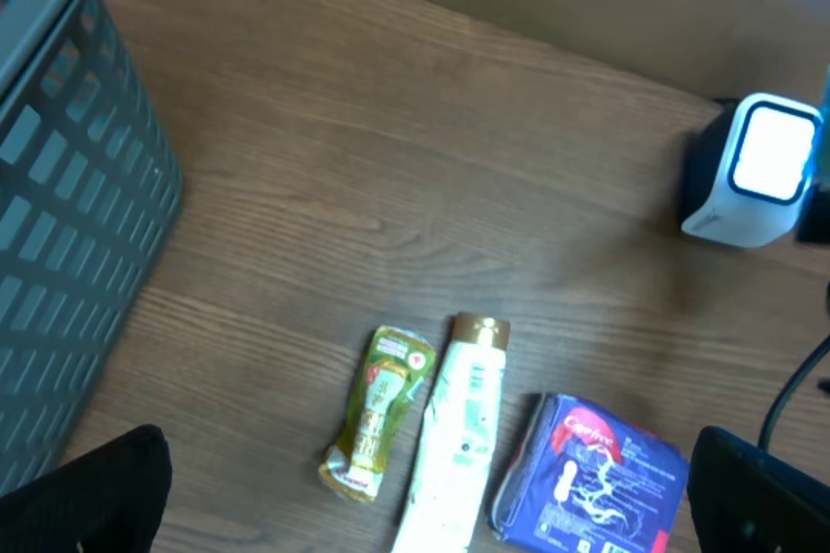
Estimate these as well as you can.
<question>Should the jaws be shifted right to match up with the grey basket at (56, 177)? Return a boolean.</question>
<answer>false</answer>
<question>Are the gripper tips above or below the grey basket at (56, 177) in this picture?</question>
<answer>below</answer>
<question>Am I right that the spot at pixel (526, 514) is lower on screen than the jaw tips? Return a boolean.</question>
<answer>true</answer>
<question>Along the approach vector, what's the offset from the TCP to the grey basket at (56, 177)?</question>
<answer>7.1 inches</answer>
